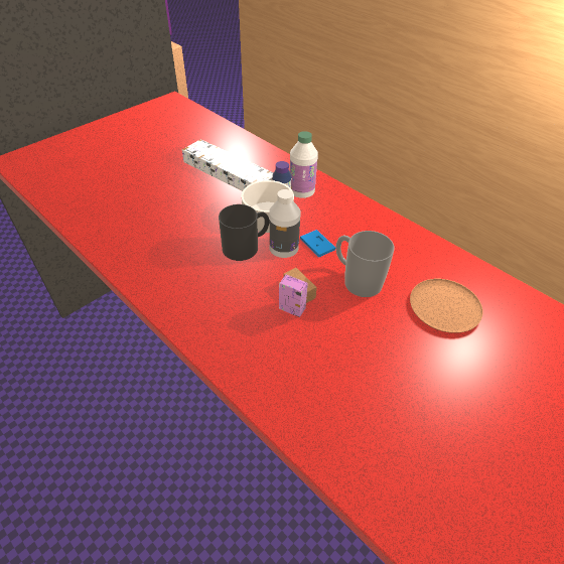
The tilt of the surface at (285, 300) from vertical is 0 degrees.
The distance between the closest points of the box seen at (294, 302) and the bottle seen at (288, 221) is 0.116 m.
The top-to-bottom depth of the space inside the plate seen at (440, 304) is 0.008 m.
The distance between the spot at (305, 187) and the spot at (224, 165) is 0.209 m.
